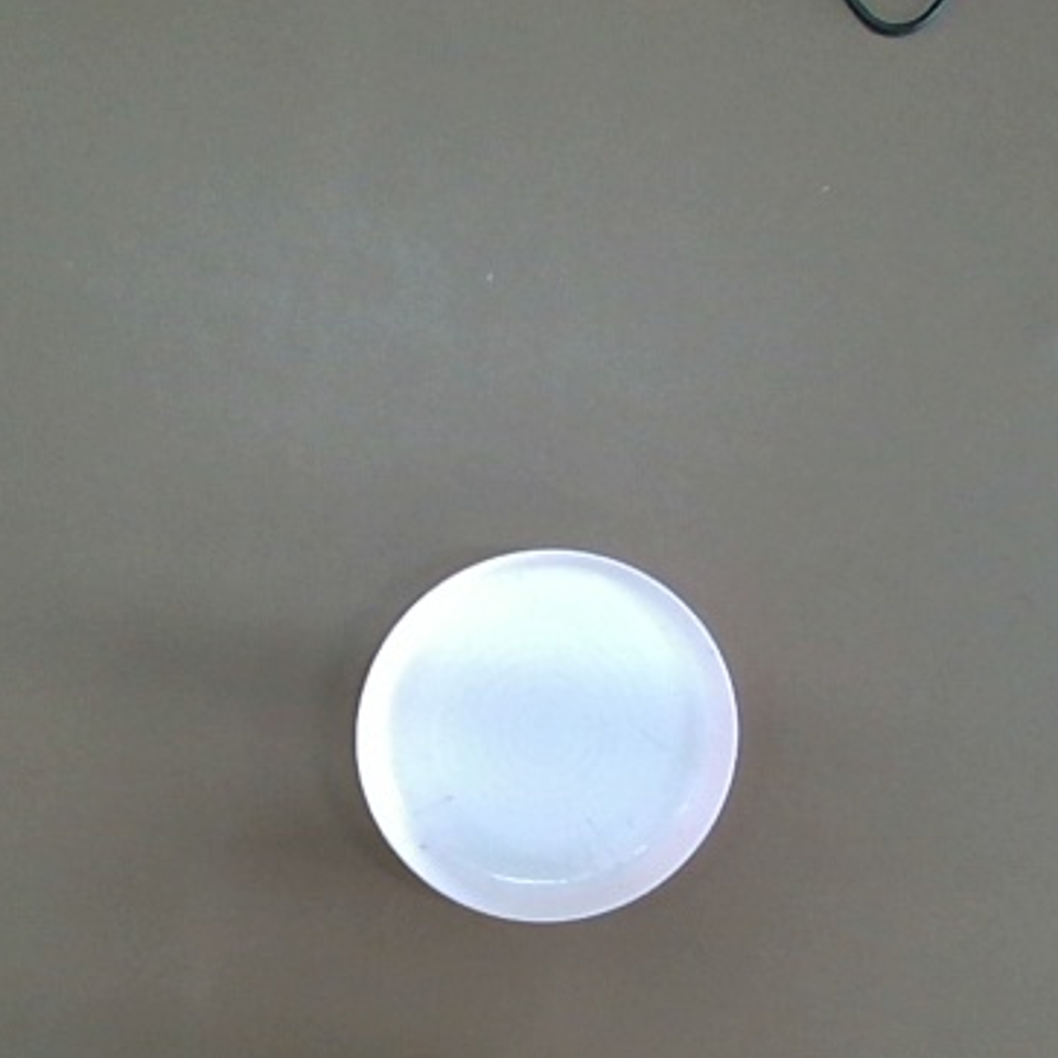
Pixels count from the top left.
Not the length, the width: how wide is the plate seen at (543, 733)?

About 7.4 inches across.

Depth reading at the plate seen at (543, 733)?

That's 22.2 inches.

